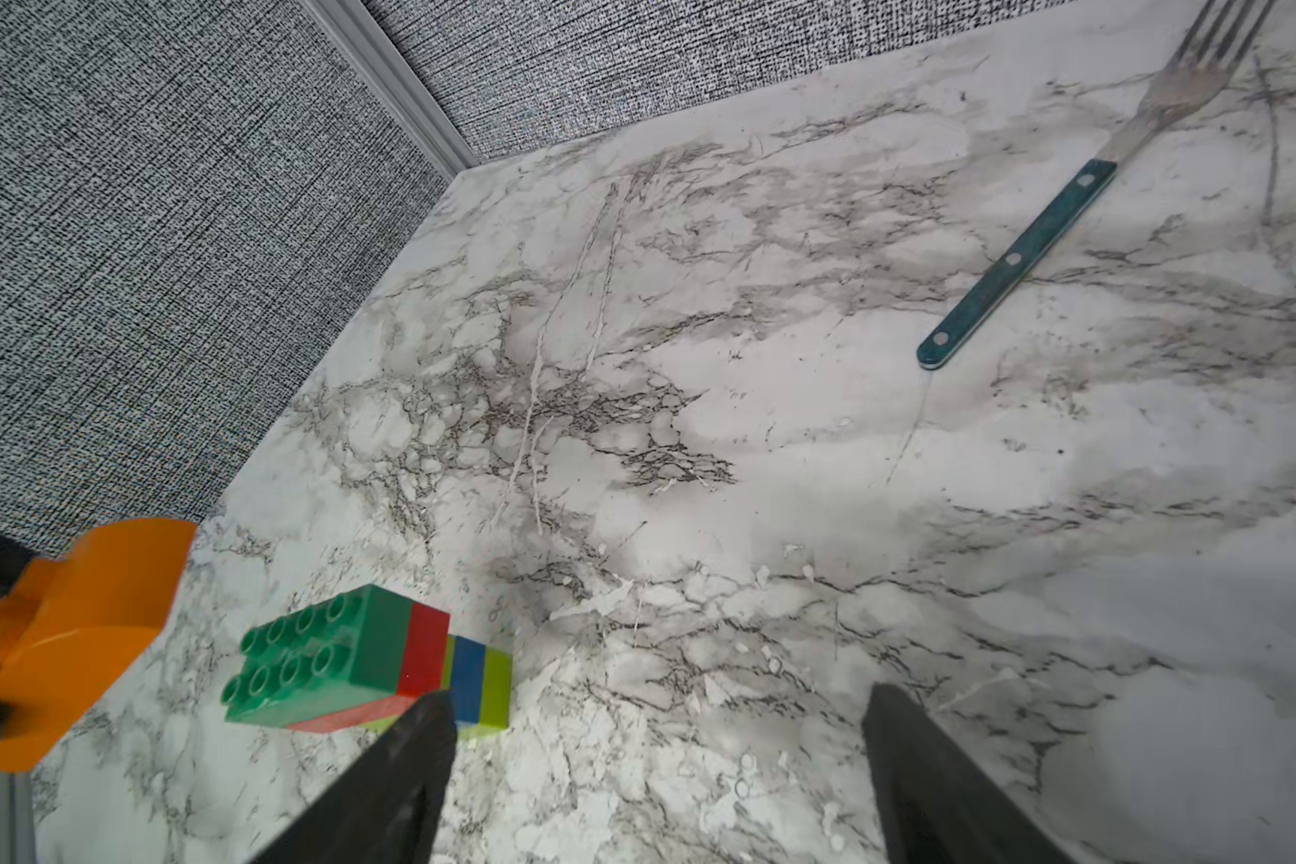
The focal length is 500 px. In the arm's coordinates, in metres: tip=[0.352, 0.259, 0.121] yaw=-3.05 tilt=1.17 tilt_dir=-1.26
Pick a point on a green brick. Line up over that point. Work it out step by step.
Green brick: pixel (325, 658)
Spot straight below the gripper: (804, 784)
Error right in the image ≈ -0.130 m
Error up in the image ≈ 0.029 m
Image right, in the arm's axes = (cos(yaw), sin(yaw)) = (cos(-3.05), sin(-3.05)) = (-0.996, -0.091)
Image up, in the arm's axes = (-sin(yaw), cos(yaw)) = (0.091, -0.996)
Move = error right × image right + error up × image up = -0.130 × (-0.996, -0.091) + 0.029 × (0.091, -0.996) = (0.132, -0.017) m
Goal = tip + move = (0.352, 0.259) + (0.132, -0.017) = (0.484, 0.242) m
Distance to move = √(0.132² + (-0.017)²) = 0.133 m
Lined up before moving (within 0.02 m)? 0.133 ≥ 0.02, so no
